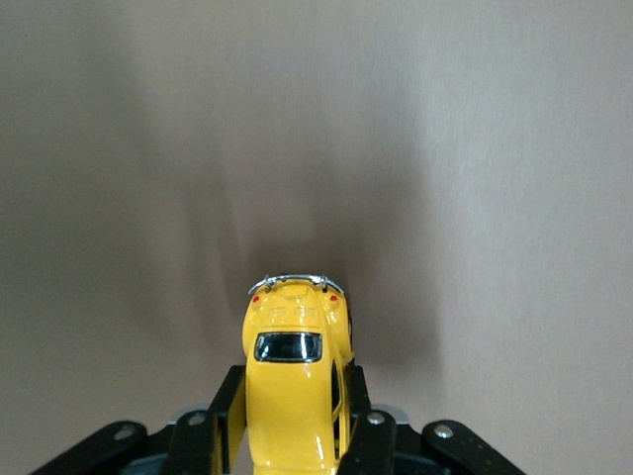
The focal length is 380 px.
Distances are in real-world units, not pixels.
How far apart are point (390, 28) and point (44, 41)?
14.9 centimetres

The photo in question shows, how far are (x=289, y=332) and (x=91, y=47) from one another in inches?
5.79

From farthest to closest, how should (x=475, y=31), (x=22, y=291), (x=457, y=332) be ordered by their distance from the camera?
(x=22, y=291)
(x=457, y=332)
(x=475, y=31)

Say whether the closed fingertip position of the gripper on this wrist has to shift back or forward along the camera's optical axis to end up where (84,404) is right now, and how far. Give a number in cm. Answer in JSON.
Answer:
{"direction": "forward", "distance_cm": 3.1}

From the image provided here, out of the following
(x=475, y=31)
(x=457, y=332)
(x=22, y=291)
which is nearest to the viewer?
(x=475, y=31)

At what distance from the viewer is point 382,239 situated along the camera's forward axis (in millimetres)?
160

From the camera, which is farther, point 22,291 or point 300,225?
point 22,291

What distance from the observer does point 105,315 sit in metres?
0.185

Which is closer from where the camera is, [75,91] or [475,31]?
[475,31]

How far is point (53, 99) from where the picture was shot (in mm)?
170

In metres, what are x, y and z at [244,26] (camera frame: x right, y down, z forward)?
(-0.030, -0.087, 0.153)

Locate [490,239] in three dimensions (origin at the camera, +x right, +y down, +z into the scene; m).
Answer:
(0.069, -0.001, 0.154)

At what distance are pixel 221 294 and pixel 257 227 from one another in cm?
3.6

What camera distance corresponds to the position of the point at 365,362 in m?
0.170

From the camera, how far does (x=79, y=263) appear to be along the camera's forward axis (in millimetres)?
182

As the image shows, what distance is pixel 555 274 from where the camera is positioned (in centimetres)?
15.2

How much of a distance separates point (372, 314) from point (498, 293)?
0.053 metres

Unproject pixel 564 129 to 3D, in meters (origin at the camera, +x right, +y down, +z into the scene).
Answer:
(0.092, -0.042, 0.143)

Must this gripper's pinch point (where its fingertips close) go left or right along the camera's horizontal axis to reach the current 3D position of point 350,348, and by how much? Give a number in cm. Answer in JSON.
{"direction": "right", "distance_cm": 2.3}

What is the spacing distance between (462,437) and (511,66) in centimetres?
12.9

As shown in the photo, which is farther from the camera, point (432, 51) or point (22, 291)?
point (22, 291)

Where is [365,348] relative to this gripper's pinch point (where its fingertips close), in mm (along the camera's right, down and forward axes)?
(31, -15, 5)

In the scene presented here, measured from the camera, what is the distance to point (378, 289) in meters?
0.164

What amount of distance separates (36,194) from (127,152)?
5.2cm

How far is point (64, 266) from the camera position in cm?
18.3

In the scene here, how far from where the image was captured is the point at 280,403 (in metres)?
0.140

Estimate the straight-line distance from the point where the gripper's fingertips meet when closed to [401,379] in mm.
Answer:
47
